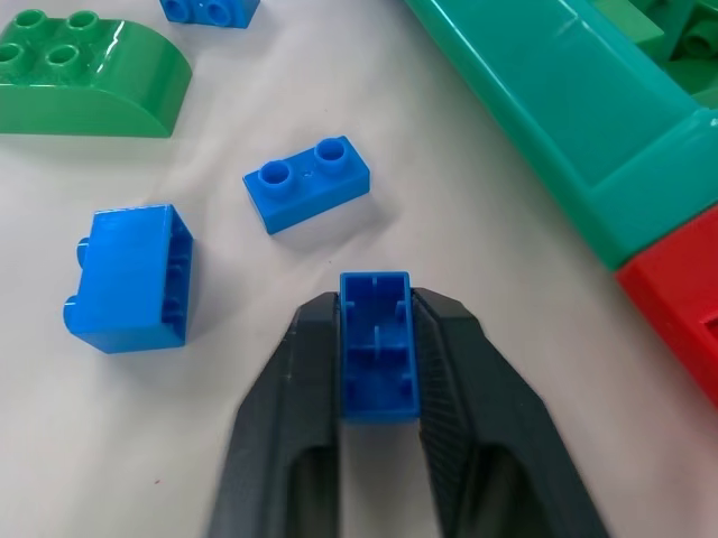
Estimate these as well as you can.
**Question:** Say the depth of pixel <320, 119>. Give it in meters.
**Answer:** 0.138 m

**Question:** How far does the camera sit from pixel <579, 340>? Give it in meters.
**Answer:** 0.100 m

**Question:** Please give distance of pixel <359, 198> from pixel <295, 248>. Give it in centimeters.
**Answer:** 2.3 cm

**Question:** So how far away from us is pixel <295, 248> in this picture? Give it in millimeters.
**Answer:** 116 mm

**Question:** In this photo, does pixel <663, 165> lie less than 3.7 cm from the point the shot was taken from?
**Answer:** No

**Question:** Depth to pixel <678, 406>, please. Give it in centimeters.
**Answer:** 9.2 cm

